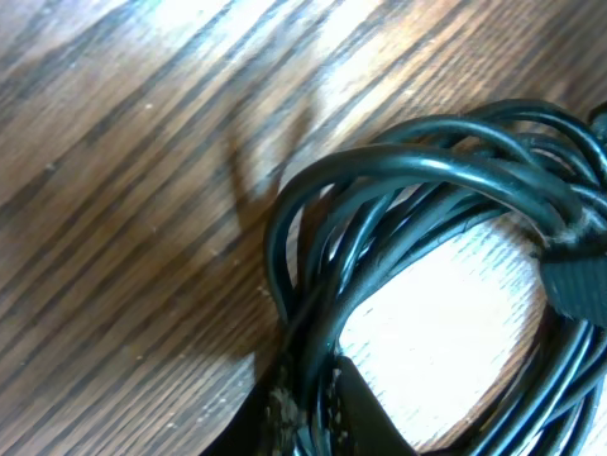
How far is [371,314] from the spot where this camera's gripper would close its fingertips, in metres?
0.024

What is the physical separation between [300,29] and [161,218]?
0.049 m

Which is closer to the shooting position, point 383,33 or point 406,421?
point 383,33

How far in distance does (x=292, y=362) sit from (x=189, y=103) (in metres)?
0.058

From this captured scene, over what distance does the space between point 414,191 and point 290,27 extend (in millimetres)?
46

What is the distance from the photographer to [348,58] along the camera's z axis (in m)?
0.088

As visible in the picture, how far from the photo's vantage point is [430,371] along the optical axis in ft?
0.403

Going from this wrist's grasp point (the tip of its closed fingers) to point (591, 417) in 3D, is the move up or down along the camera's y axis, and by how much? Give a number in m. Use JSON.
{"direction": "down", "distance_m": 0.030}

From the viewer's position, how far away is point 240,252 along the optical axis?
9.5cm

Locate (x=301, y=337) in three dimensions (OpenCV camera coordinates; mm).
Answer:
(0, 25, 95)

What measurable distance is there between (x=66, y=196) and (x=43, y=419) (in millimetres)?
53

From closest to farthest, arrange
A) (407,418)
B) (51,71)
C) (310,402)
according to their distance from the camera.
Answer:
1. (51,71)
2. (310,402)
3. (407,418)

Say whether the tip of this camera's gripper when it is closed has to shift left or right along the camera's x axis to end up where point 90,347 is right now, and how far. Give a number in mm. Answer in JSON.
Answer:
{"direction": "left", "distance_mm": 50}

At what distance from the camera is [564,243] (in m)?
0.084

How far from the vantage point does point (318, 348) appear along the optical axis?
0.092m

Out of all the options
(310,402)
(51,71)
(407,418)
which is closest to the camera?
(51,71)

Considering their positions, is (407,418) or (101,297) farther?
(407,418)

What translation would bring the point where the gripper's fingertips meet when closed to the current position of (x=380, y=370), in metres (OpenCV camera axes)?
(0.019, 0.007, 0.022)

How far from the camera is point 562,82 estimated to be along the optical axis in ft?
0.344

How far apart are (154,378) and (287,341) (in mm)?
33

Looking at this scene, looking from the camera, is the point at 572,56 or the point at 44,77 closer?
the point at 44,77

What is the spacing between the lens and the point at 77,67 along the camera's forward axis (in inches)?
2.99

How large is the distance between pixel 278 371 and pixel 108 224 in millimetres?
46

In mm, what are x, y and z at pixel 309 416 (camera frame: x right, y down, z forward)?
(1, 45, 97)

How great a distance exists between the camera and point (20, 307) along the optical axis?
0.282 ft

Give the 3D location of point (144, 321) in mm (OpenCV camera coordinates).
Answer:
(-36, 21, 94)

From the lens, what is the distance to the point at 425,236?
0.338 ft
